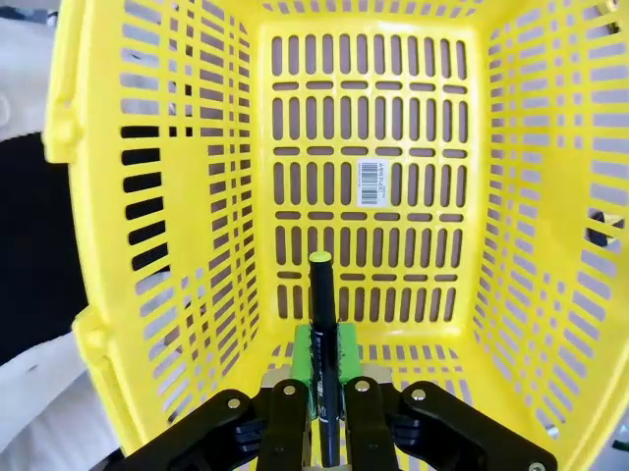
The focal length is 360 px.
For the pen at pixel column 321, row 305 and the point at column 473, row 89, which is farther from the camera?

The point at column 473, row 89, it's more distant.

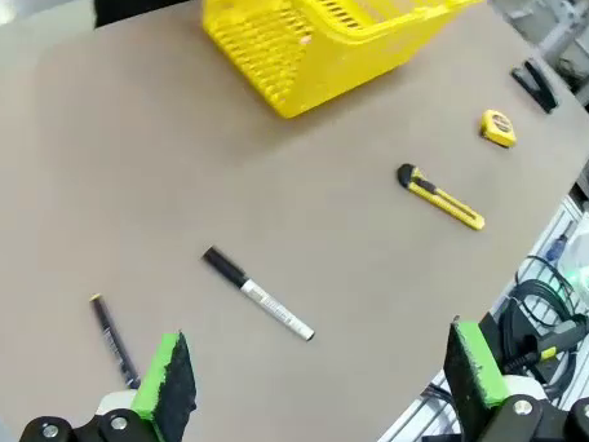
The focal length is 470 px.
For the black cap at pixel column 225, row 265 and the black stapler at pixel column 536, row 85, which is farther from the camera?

The black stapler, it's more distant.

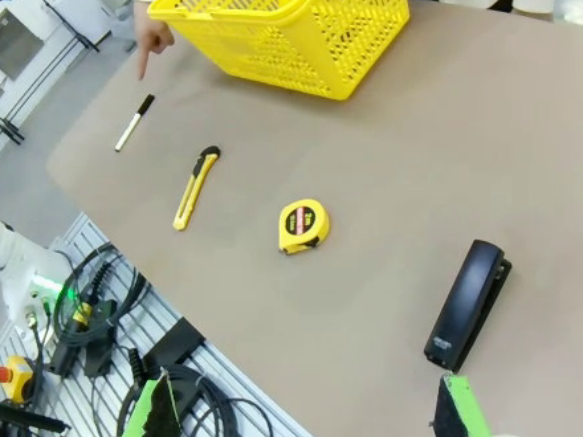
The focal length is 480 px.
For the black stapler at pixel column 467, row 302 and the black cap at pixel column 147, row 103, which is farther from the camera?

The black cap, it's more distant.

